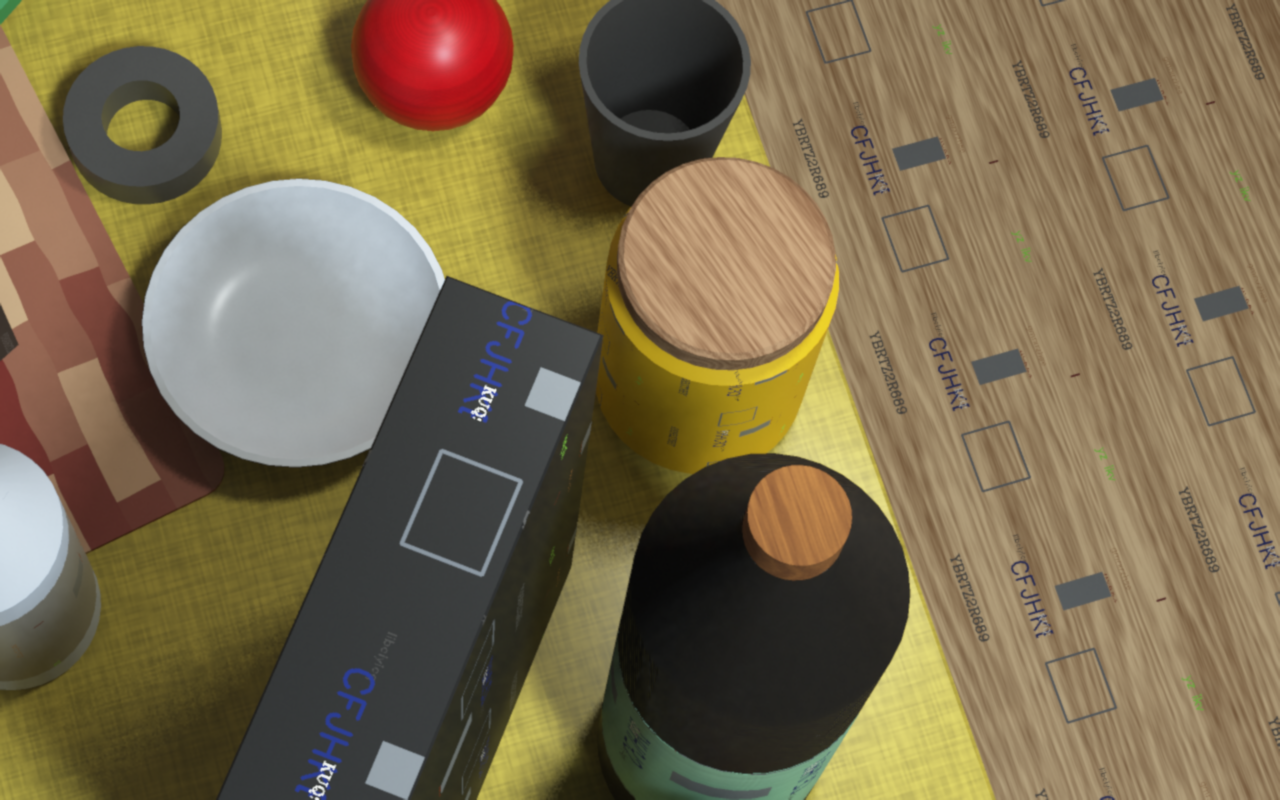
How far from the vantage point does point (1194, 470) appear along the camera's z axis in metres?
2.142

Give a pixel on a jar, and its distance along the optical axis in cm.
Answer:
(714, 312), 100.2 cm

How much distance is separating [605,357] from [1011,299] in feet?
3.772

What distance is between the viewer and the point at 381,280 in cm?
113.2

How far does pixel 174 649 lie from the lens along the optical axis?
1087 mm

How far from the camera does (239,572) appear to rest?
3.604 feet

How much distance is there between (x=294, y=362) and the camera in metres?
1.121

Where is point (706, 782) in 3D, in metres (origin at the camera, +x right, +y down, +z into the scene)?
(0.023, 0.131, 0.950)

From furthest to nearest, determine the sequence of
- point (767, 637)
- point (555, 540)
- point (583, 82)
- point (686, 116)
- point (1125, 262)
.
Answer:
point (1125, 262) → point (686, 116) → point (583, 82) → point (555, 540) → point (767, 637)

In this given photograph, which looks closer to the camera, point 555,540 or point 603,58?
point 555,540

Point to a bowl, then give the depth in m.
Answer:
(288, 319), 1.127 m

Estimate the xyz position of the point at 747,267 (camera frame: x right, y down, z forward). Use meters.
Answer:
(0.039, -0.048, 1.008)

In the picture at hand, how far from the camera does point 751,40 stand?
223.9 centimetres

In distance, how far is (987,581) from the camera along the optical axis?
6.900 ft

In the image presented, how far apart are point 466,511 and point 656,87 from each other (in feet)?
1.199

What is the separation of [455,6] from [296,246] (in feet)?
0.388

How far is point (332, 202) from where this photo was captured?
112.7 centimetres

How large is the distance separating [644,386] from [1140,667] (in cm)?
112.8

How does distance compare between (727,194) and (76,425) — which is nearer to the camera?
(727,194)
